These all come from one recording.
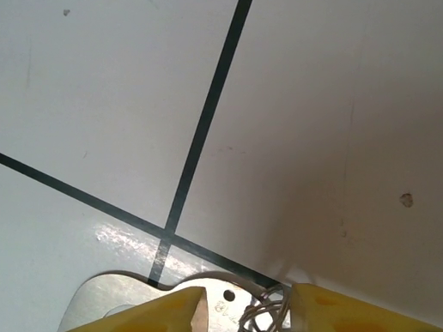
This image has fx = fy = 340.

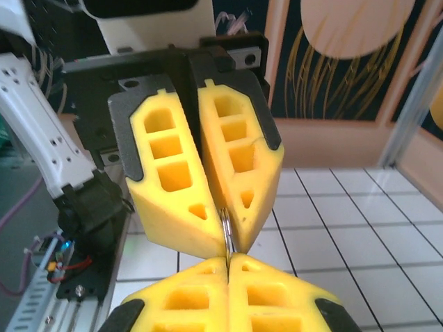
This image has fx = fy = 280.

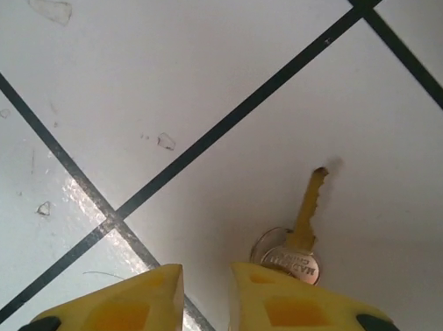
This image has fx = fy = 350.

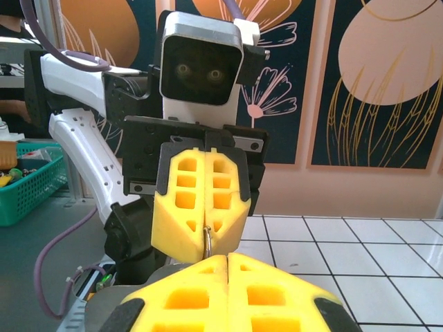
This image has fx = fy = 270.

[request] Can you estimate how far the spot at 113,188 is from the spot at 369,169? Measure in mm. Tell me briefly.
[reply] 639 mm
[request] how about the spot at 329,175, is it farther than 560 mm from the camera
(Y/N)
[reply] Y.
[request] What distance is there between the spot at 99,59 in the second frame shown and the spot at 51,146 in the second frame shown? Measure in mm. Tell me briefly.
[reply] Just about 320 mm.
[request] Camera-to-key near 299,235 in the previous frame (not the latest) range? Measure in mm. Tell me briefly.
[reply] About 110 mm.
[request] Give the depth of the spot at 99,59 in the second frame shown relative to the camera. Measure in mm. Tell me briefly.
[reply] That's 116 mm.
